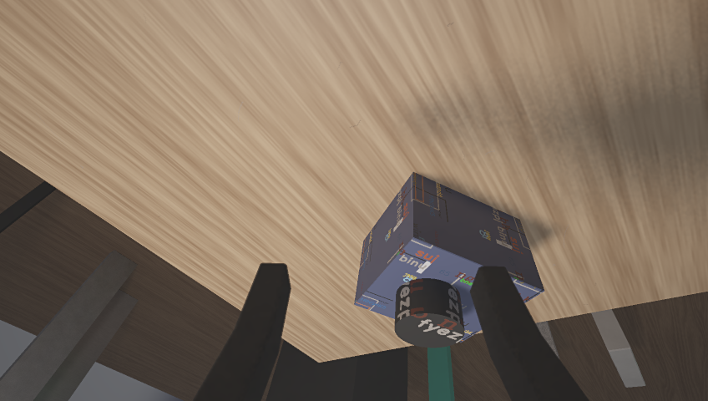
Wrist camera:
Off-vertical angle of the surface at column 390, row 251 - 0 deg
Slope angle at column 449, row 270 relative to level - 0 deg
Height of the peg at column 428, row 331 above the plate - 0.027m
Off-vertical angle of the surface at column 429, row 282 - 2 deg
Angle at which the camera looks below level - 48 deg
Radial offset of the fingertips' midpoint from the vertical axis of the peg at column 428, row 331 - 0.115m
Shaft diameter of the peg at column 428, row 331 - 0.046m
